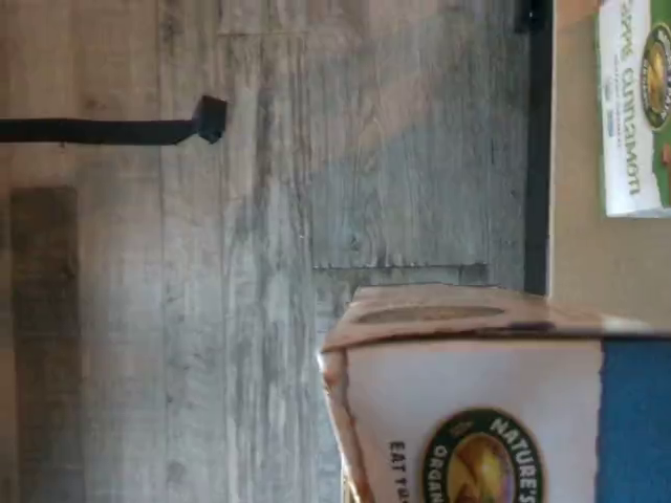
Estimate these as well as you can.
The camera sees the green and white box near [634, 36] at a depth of 32.8 centimeters.
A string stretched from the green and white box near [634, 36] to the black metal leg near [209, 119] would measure 29.8 centimeters.
